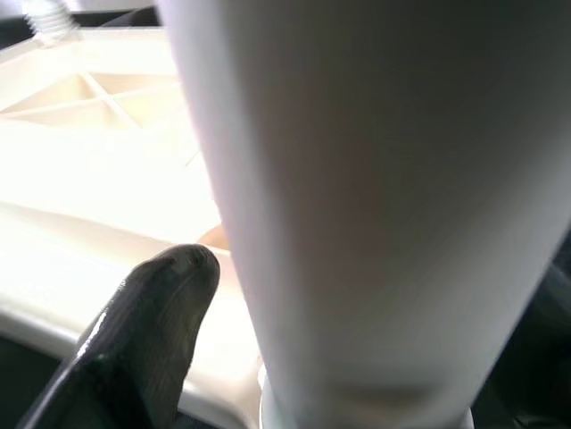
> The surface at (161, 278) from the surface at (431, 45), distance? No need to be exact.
6 cm
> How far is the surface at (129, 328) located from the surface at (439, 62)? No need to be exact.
6 cm
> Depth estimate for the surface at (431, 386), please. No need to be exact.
6 cm
